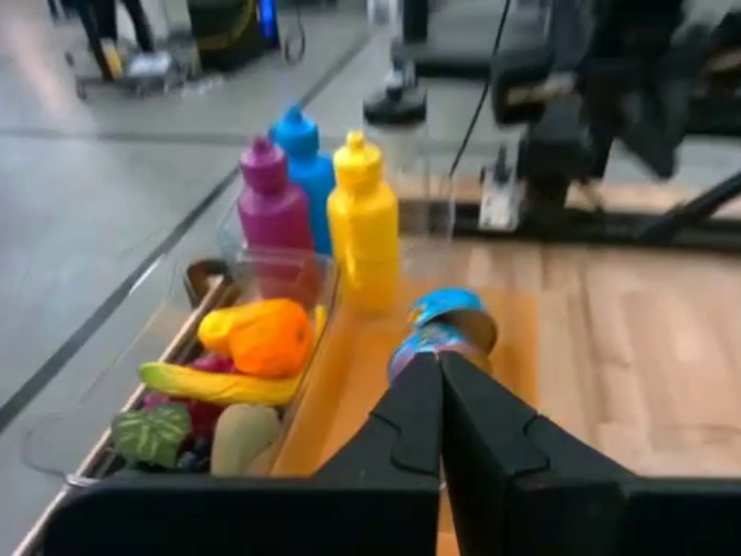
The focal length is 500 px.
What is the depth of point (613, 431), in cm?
43.7
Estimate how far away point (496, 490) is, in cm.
6.6
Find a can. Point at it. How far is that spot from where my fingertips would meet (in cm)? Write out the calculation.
Where the fingertips would meet: at (439, 371), depth ~ 11.0 cm
Can: at (436, 339), depth ~ 42.3 cm
Forward = object depth - fingertip depth = 42.3 - 11.0 = 31.3 cm
Right of the fingertips ~ 2.6 cm
Down from the fingertips ~ 2.8 cm
Straight-line distance = sqrt(forward**2 + right**2 + down**2) = sqrt(31.3**2 + 2.6**2 + 2.8**2) = 31.5 cm
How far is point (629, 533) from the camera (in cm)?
3.7
